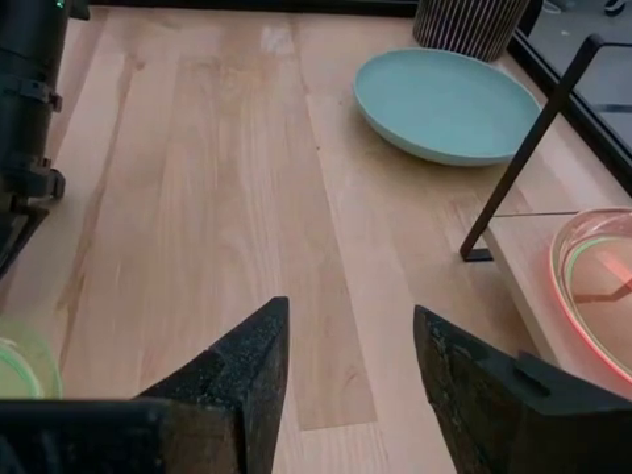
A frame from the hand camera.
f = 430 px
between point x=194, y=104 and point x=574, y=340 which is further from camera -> Point x=194, y=104
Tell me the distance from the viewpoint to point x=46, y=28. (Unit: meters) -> Approx. 0.232 metres
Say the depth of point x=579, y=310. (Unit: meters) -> Approx. 0.261 metres
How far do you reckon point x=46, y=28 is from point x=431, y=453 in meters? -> Approx. 0.326 metres
